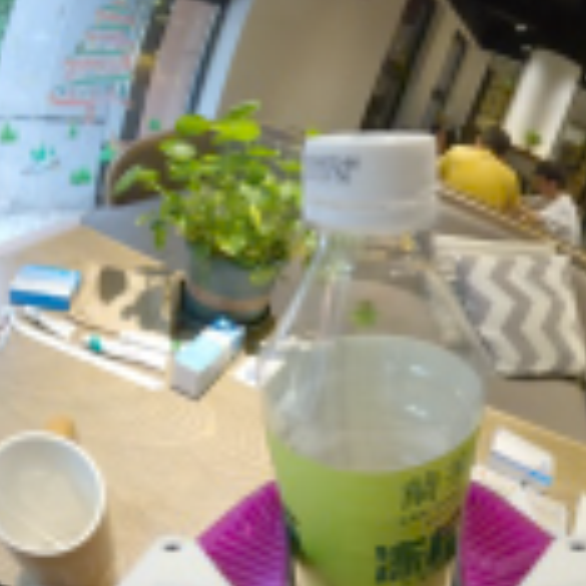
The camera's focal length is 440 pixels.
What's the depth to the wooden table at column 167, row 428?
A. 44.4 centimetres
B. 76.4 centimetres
A
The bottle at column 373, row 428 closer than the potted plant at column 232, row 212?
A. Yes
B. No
A
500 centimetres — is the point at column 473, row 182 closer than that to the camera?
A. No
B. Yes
B
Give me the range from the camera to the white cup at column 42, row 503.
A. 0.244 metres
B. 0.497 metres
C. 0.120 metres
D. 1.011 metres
A
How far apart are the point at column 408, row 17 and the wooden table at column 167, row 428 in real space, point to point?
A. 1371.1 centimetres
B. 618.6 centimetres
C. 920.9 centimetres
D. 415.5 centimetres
D
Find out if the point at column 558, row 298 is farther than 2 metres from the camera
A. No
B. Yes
A
